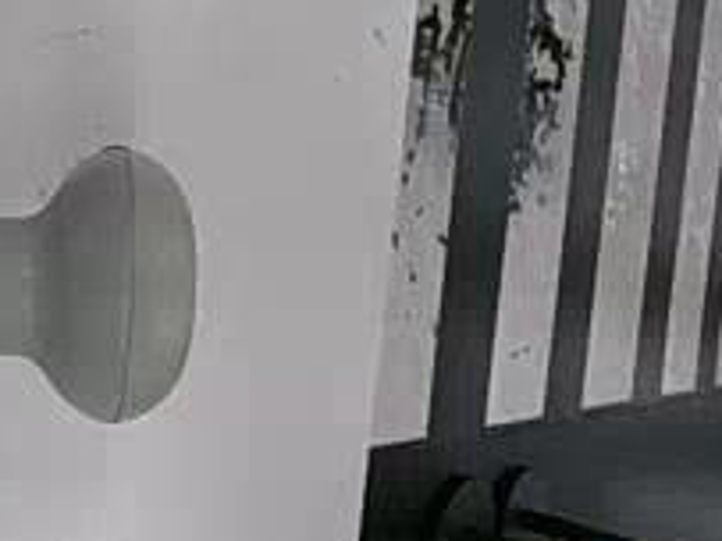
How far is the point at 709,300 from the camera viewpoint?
4.22 meters

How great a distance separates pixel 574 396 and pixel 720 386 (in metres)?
2.10

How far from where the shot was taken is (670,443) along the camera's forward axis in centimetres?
387.2

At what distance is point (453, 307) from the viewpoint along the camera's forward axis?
2.09 meters

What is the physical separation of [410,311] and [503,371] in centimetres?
56.8

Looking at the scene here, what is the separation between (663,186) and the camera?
3416 millimetres

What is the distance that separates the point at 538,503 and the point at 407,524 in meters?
0.79

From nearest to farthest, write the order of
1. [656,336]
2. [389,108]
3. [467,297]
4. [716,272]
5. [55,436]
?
1. [55,436]
2. [389,108]
3. [467,297]
4. [656,336]
5. [716,272]

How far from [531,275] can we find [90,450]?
226.2cm

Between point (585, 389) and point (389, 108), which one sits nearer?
point (389, 108)

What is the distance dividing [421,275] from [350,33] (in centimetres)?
155.2

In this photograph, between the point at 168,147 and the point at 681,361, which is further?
the point at 681,361

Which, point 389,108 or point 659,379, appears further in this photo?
point 659,379

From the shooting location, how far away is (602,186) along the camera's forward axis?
2876mm

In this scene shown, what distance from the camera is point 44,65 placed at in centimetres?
25.7

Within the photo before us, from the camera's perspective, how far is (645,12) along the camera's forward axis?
3069mm

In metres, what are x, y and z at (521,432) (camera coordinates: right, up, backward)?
(0.477, -0.501, -2.506)

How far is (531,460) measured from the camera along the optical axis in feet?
8.51

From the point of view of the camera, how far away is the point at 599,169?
9.320 feet

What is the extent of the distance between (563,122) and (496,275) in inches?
24.00

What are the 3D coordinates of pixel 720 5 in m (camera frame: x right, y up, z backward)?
(1.599, 1.208, -3.869)

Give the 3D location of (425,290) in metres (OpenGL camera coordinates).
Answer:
(0.146, -0.049, -1.963)

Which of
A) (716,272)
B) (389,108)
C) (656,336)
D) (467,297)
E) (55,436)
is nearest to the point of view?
(55,436)
